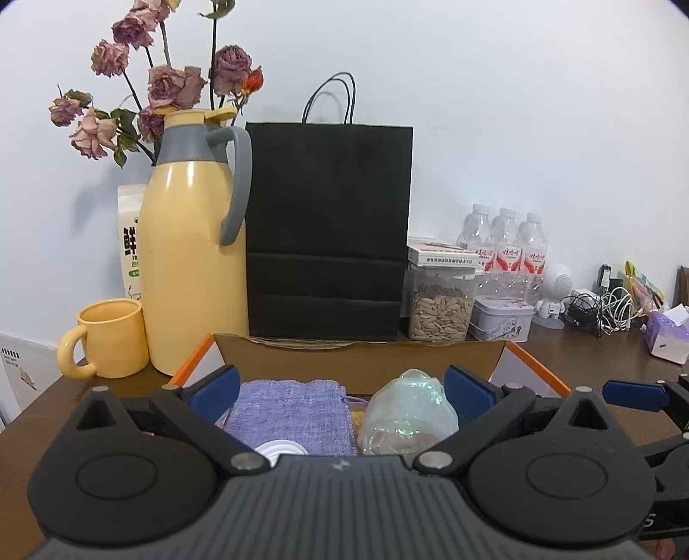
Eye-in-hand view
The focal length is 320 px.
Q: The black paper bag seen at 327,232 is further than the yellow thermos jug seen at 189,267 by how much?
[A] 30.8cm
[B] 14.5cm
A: [B] 14.5cm
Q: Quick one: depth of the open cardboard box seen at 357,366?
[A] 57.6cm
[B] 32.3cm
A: [B] 32.3cm
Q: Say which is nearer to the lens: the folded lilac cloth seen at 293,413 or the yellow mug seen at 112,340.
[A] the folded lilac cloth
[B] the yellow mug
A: [A] the folded lilac cloth
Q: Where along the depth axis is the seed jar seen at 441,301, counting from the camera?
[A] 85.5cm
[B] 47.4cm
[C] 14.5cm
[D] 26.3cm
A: [B] 47.4cm
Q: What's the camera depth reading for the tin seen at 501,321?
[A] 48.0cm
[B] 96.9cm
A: [A] 48.0cm
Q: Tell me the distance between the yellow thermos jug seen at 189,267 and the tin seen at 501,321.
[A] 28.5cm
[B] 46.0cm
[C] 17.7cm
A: [B] 46.0cm
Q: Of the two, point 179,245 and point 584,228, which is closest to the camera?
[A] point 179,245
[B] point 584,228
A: [A] point 179,245
